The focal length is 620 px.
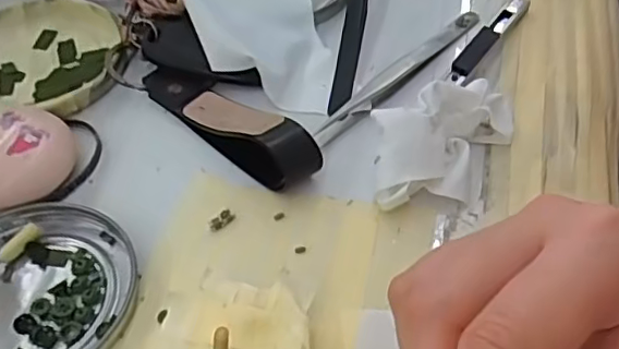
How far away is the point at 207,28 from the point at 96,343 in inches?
5.96

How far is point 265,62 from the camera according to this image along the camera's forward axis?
307 mm

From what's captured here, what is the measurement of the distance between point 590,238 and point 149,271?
0.604 feet

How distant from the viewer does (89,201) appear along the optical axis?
11.53 inches

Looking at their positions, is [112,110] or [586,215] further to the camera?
[112,110]

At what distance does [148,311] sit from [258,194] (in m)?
0.064

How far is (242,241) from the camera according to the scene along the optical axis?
269 mm

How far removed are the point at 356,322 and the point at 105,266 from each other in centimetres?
10.4

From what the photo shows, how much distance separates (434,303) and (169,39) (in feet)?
0.722

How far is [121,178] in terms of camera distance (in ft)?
0.983

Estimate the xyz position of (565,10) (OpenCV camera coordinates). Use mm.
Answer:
(141, -92, 328)

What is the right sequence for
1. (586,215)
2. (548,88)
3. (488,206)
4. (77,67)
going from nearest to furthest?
(586,215) → (488,206) → (548,88) → (77,67)

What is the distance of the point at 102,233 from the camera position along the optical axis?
0.279 metres

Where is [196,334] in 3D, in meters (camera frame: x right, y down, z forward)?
(-0.035, 0.052, 0.212)

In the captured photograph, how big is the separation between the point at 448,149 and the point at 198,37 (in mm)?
131

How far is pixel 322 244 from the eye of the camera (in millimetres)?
263

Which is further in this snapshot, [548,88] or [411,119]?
[548,88]

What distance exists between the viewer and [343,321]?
241mm

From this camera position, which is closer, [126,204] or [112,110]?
[126,204]

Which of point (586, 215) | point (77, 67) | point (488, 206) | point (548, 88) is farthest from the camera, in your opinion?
point (77, 67)

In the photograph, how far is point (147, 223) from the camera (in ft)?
0.920

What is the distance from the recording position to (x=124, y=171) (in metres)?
0.302

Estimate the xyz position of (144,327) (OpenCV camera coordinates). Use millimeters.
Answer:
(-61, 59, 252)
